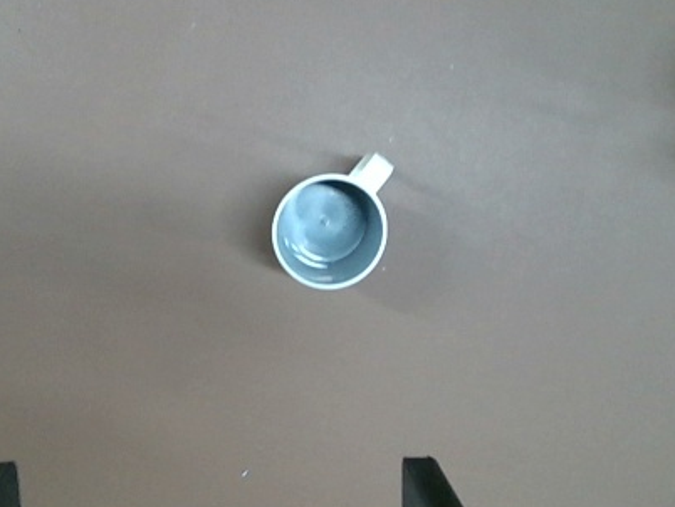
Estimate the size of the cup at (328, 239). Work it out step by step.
Actual span ≈ 9.4 cm
Endpoints: (325, 289), (334, 176)
Span in the image = √((334 − 325)² + (289 − 176)²) = 113 px
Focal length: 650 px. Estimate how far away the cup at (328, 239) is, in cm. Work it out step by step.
Depth = focal length × actual span ÷ span in the image = 650 × 9.4 ÷ 113 = 54.1 cm
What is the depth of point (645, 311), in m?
0.553
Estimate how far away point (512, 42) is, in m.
0.539
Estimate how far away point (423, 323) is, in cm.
56.8
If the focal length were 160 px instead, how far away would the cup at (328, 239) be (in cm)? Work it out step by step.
Depth = focal length × actual span ÷ span in the image = 160 × 9.4 ÷ 113 = 13.3 cm
